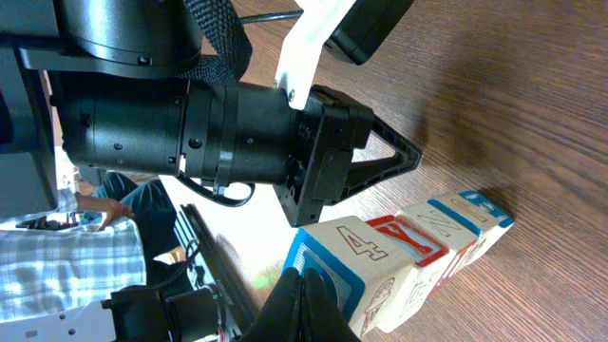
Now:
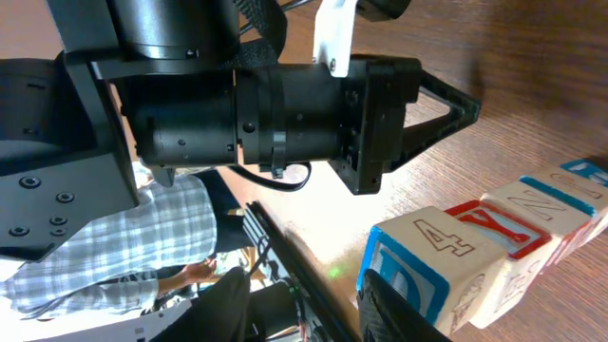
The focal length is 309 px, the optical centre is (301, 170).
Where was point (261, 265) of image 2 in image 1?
[187, 269]
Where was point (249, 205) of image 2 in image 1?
[183, 207]
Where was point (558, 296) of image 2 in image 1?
[448, 308]
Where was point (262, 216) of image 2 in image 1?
[196, 219]
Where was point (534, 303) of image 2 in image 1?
[430, 315]
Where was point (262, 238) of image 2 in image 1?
[192, 242]
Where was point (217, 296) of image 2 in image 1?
on the gripper
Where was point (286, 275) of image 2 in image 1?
[212, 281]
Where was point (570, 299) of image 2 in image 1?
[457, 311]
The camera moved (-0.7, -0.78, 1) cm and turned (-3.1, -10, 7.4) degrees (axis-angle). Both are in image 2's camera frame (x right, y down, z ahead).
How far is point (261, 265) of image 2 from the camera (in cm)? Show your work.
In image 1: (187, 269)
Lens distortion: small
Corrected for the turn = (187, 269) rotated by (3.1, 10, -7.4) degrees = (258, 257)
Parallax in y = 257 − 265 = -8 px, too small to triangulate
Depth by eye ≈ 52.1 cm
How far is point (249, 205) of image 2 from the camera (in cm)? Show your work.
In image 1: (183, 207)
Lens distortion: small
Corrected for the turn = (183, 207) rotated by (3.1, 10, -7.4) degrees = (246, 200)
Parallax in y = 200 − 205 = -5 px, too small to triangulate
Depth by eye ≈ 56.6 cm
